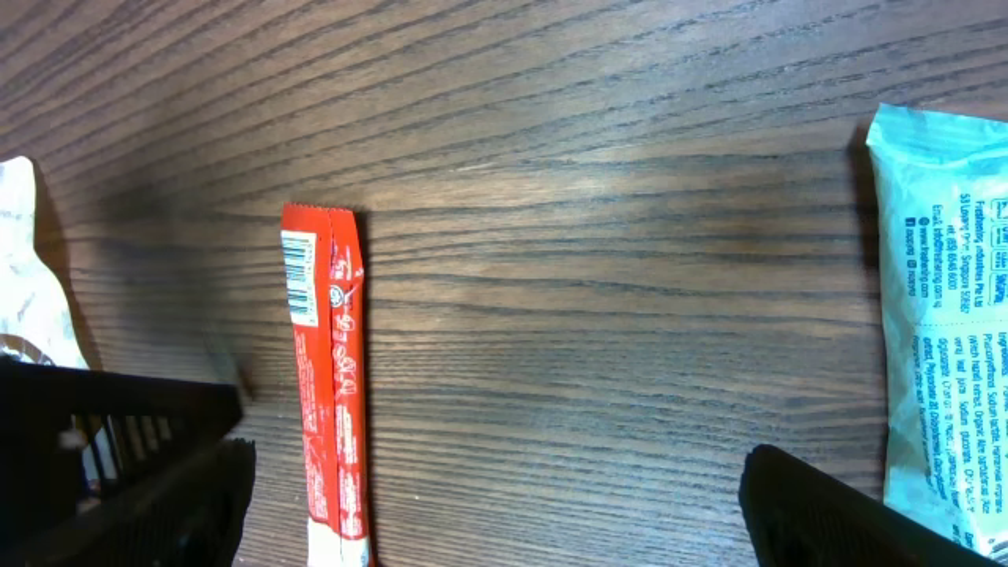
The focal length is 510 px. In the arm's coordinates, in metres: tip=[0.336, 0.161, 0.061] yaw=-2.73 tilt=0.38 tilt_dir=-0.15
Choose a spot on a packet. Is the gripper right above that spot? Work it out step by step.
Packet: at (323, 265)
Going straight down, the gripper lands at: (571, 347)
Error right in the image ≈ -0.084 m
Error up in the image ≈ 0.022 m
Image right, in the arm's axes = (cos(yaw), sin(yaw)) = (cos(-2.73), sin(-2.73)) = (-0.916, -0.400)
Image up, in the arm's axes = (-sin(yaw), cos(yaw)) = (0.400, -0.916)
Move = error right · image right + error up · image up = -0.084 · (-0.916, -0.400) + 0.022 · (0.400, -0.916) = (0.086, 0.013) m
Target = tip + move = (0.336, 0.161) + (0.086, 0.013) = (0.422, 0.174) m
Distance to move = √(0.086² + 0.013²) = 0.087 m
Lined up (within 0.02 m)? 0.087 ≥ 0.02, so no
